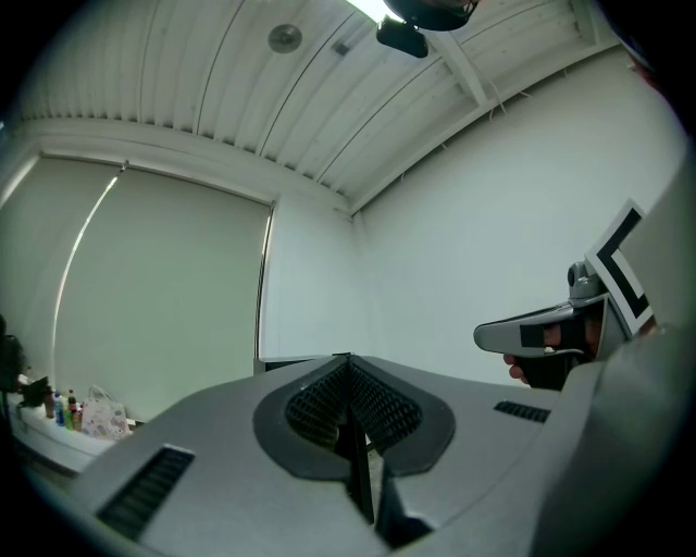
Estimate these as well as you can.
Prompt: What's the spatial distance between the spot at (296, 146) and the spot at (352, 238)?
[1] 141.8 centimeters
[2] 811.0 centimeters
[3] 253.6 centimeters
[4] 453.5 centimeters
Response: [1] 141.8 centimeters

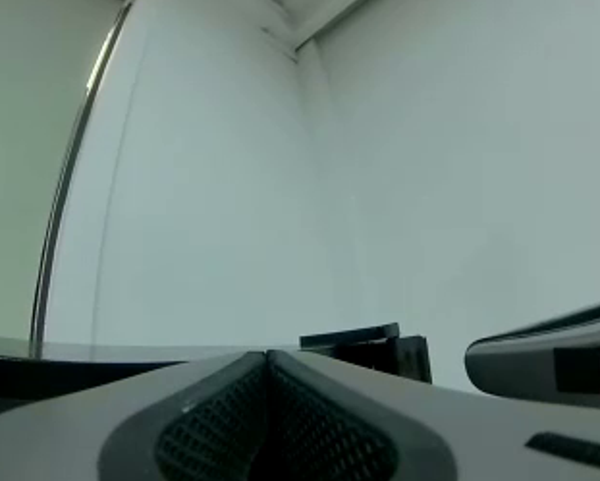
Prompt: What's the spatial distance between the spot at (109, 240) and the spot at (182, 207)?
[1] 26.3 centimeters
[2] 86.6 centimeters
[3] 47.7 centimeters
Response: [1] 26.3 centimeters

